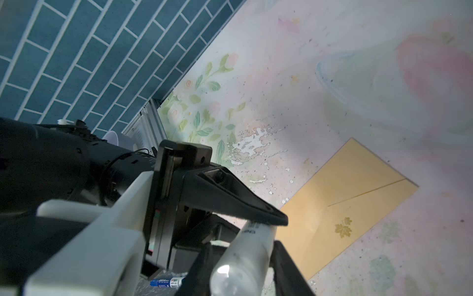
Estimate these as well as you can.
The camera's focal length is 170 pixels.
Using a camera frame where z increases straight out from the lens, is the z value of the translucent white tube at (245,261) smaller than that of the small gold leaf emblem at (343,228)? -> Yes.
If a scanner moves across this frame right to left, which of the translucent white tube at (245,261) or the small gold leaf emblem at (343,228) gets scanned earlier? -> The small gold leaf emblem.
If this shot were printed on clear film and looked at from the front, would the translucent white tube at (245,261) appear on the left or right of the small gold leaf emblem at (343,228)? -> Left.
